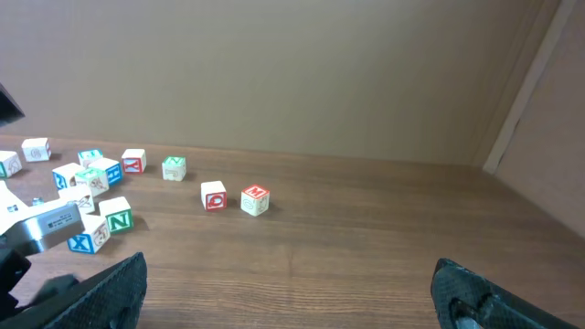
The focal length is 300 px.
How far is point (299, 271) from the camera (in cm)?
34.1
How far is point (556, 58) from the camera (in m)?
0.561
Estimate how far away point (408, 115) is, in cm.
62.7
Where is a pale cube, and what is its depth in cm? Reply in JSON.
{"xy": [35, 145], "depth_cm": 48.5}
